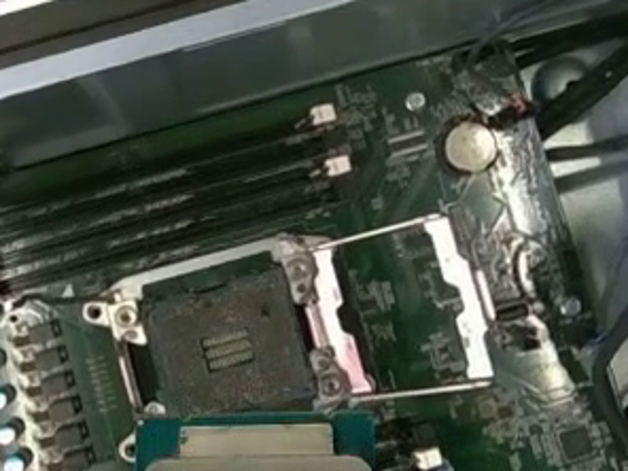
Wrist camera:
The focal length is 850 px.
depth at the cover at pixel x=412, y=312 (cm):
34.2
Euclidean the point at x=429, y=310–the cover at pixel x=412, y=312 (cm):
0.7
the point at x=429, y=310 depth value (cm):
34.3
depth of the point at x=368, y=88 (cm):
34.3
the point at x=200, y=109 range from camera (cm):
32.3
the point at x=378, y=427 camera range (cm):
33.4
